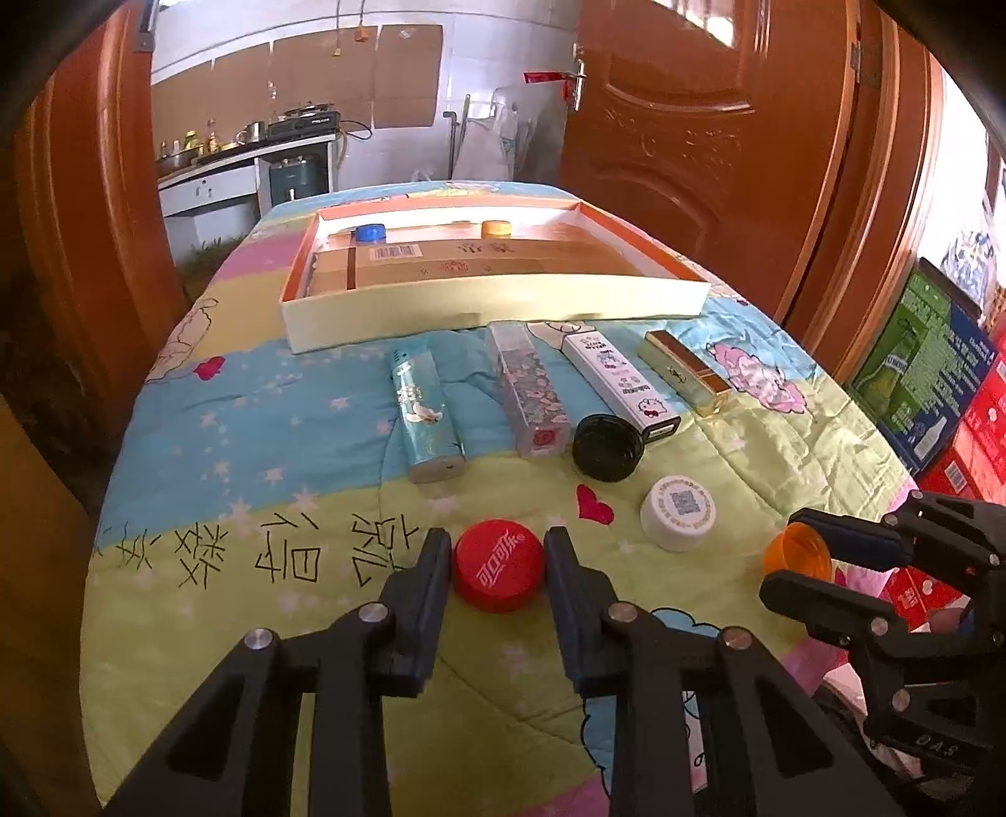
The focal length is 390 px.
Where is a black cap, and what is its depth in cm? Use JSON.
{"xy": [608, 447], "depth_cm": 15.5}
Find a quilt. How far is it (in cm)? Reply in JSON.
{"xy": [251, 440], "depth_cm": 14.8}
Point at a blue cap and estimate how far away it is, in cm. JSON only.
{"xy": [370, 234], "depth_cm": 31.3}
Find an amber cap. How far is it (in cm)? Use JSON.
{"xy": [495, 228], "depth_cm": 33.5}
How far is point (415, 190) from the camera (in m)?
0.514
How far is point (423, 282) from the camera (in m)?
0.193
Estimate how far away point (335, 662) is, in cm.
6.1
